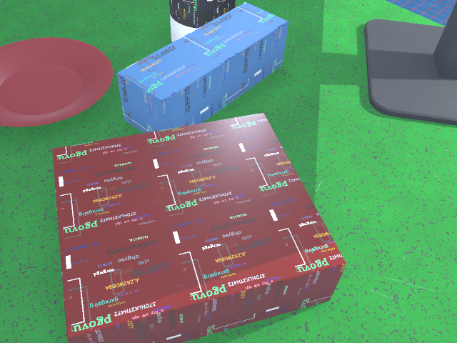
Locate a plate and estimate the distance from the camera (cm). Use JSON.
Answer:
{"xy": [50, 80], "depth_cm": 55.8}

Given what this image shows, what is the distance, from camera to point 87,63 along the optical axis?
57.4cm

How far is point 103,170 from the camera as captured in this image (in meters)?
0.389

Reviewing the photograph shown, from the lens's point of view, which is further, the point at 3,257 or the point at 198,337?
the point at 3,257

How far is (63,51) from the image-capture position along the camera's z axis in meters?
0.586

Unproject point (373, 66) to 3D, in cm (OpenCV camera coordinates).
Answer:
(19.2, -13.9, 60.2)

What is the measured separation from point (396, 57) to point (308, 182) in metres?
0.267

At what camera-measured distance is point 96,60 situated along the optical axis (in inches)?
22.48

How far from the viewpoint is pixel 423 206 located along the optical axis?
0.457 m

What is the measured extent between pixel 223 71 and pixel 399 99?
222 millimetres

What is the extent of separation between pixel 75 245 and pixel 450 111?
0.452 m

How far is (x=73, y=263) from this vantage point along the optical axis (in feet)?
1.074

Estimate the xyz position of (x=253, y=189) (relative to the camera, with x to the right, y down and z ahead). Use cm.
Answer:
(2.1, 1.5, 38.2)

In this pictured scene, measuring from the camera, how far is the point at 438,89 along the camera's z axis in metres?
0.574

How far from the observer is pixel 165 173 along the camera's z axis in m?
0.390

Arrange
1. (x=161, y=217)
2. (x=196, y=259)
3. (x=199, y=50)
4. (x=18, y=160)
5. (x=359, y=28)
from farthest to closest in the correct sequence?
(x=359, y=28), (x=199, y=50), (x=18, y=160), (x=161, y=217), (x=196, y=259)

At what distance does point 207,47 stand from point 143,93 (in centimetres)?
10.1

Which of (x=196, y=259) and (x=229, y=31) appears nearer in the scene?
(x=196, y=259)
